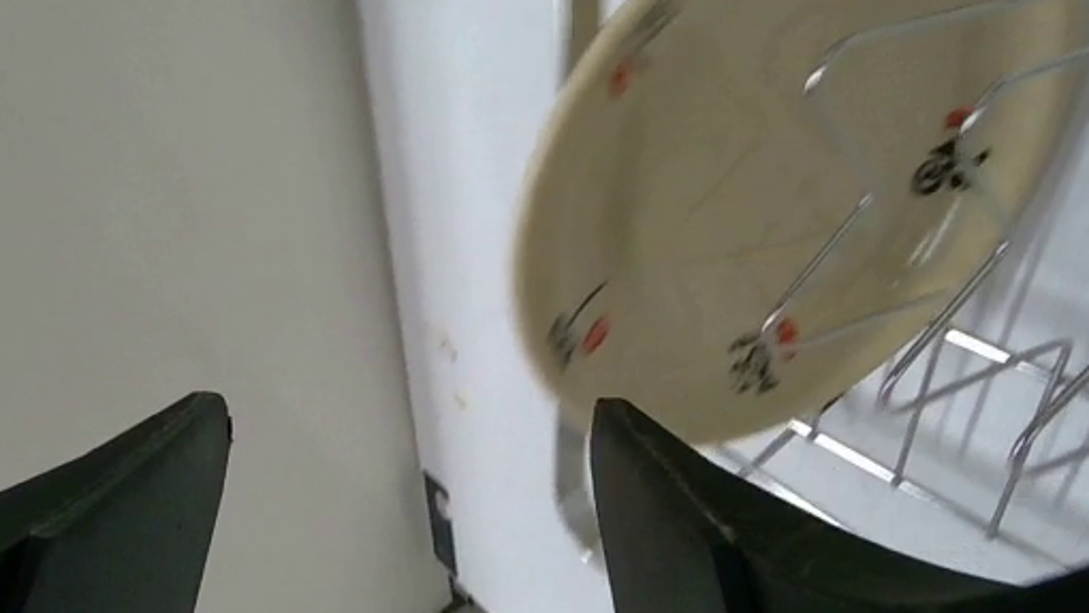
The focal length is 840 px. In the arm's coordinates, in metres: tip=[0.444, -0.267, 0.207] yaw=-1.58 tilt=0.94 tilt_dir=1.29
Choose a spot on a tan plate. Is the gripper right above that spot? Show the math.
Tan plate: pixel (686, 189)
Spot straight below the gripper: (794, 211)
Gap right in the picture ≈ -0.011 m
Gap up in the picture ≈ 0.011 m
Picture right, in the arm's axes = (cos(yaw), sin(yaw)) = (cos(-1.58), sin(-1.58)) = (-0.009, -1.000)
Picture up, in the arm's axes = (-sin(yaw), cos(yaw)) = (1.000, -0.009)
Move = gap right · picture right + gap up · picture up = -0.011 · (-0.009, -1.000) + 0.011 · (1.000, -0.009) = (0.011, 0.011) m
New position = tip + move = (0.444, -0.267) + (0.011, 0.011) = (0.455, -0.256) m
Distance to move = √(0.011² + 0.011²) = 0.016 m
Lined up (within 0.02 m)? 0.016 < 0.02, so yes
